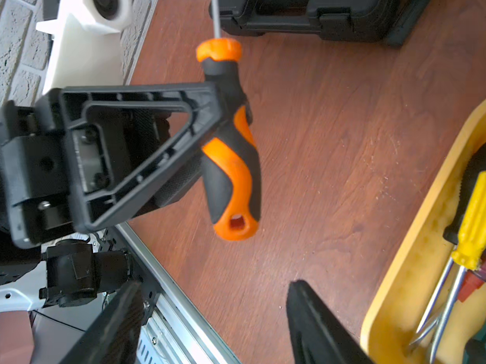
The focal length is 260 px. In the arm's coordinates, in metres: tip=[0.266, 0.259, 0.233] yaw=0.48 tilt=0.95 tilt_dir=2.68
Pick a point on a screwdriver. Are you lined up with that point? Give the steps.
Screwdriver: pixel (232, 177)
Where the gripper would land if it went straight down: (217, 297)
Gap right in the picture ≈ 0.000 m
Gap up in the picture ≈ 0.042 m
Picture right, in the arm's axes = (cos(yaw), sin(yaw)) = (cos(0.48), sin(0.48)) = (0.887, 0.462)
Picture up, in the arm's axes = (-sin(yaw), cos(yaw)) = (-0.462, 0.887)
Move = gap right × picture right + gap up × picture up = 0.000 × (0.887, 0.462) + 0.042 × (-0.462, 0.887) = (-0.019, 0.037) m
Goal = tip + move = (0.266, 0.259) + (-0.019, 0.037) = (0.247, 0.296) m
Distance to move = √((-0.019)² + 0.037²) = 0.042 m
Lined up (within 0.02 m)? 0.042 ≥ 0.02, so no
